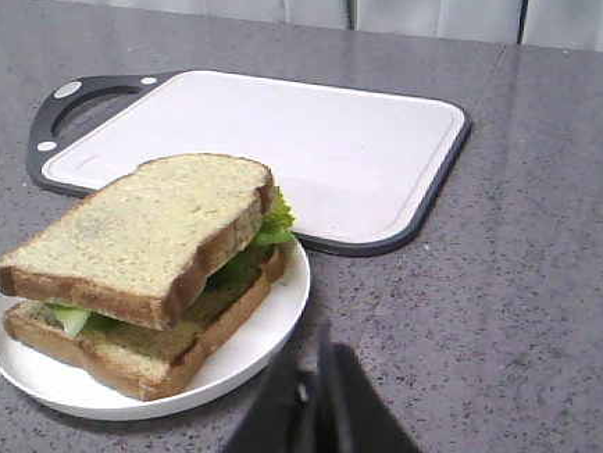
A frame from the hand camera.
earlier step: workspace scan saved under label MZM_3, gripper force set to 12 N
Input: Quick one: depth of the point at [549, 417]?
Output: 33.4 centimetres
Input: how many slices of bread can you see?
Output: two
Input: In terms of distance from the camera, does the point at [200, 428] exceed the point at [293, 0]? (Y/N)
Output: N
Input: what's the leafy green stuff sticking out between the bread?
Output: lettuce
Input: What is the distance between the camera and the white plate at [266, 327]?
Output: 38.7 centimetres
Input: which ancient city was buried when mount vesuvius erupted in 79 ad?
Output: pompeii was buried by the eruption of mount vesuvius in 79 ad.
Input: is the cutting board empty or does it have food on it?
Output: it's empty
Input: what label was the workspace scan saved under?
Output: the workspace scan was saved under label MZM_3.
